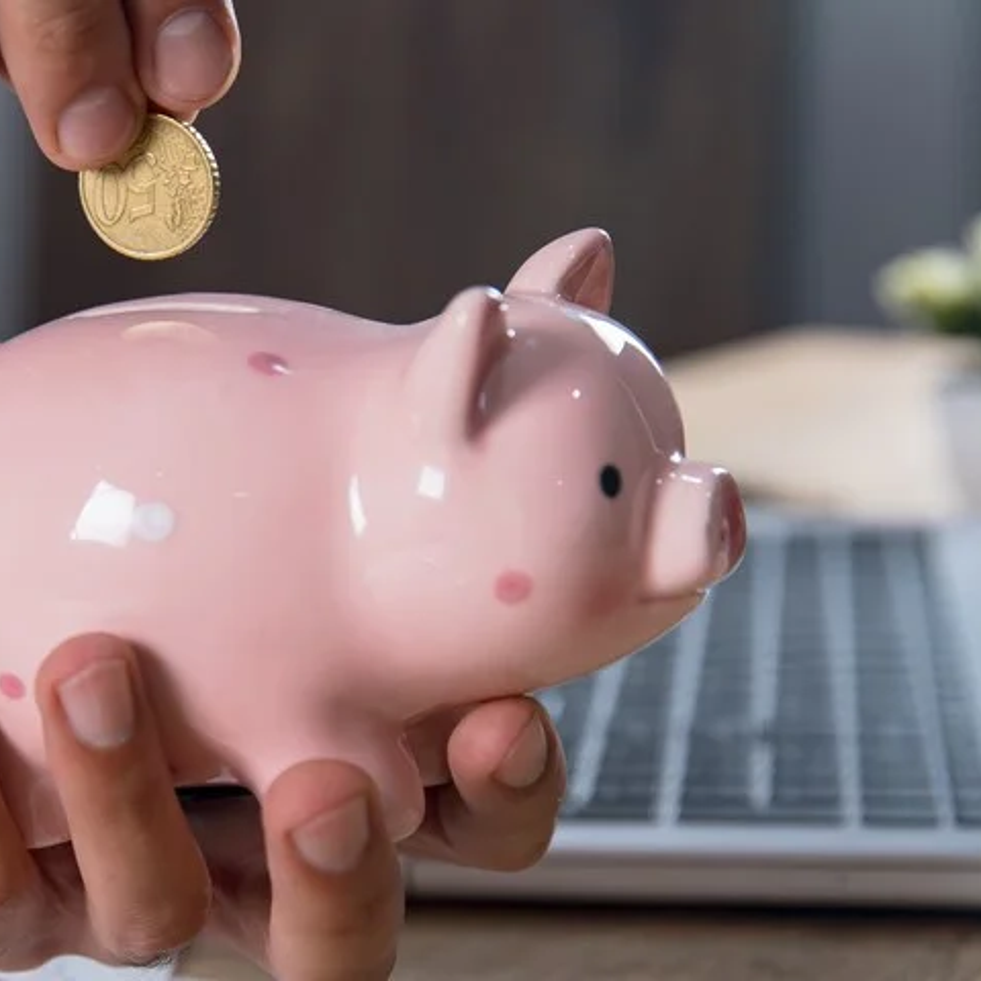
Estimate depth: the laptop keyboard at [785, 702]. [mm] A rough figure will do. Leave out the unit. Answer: 853
